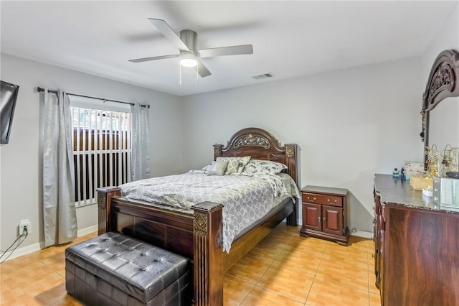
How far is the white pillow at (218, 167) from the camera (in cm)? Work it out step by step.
Opposite edges: (207, 168), (226, 168)
Physical span ≈ 32.4 cm
Span in pixels = 226 - 207 = 19 px
Focal length ≈ 220 px
Distance from the camera = focal length · physical span / span in pixels = 220 · 32.4 / 19 = 375.2 cm
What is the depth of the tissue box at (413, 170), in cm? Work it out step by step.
Opposite edges: (403, 167), (424, 167)
Physical span ≈ 25.0 cm
Span in pixels = 424 - 403 = 21 px
Distance from the camera = focal length · physical span / span in pixels = 220 · 25.0 / 21 = 261.9 cm
